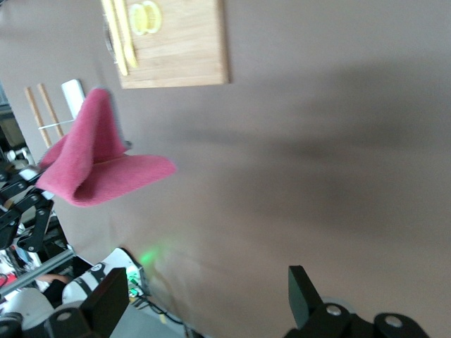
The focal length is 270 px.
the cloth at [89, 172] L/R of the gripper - left
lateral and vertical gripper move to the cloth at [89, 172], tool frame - 122 millimeters to the left; 46 millimeters up
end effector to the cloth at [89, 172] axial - 108 millimeters
